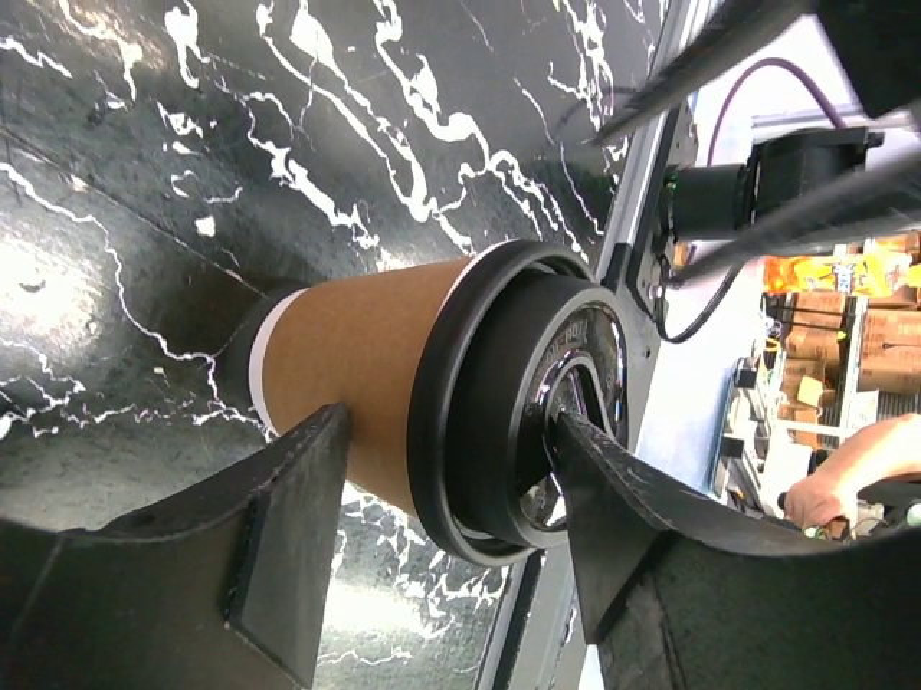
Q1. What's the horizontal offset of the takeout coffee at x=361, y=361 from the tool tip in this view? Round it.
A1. 1 in left

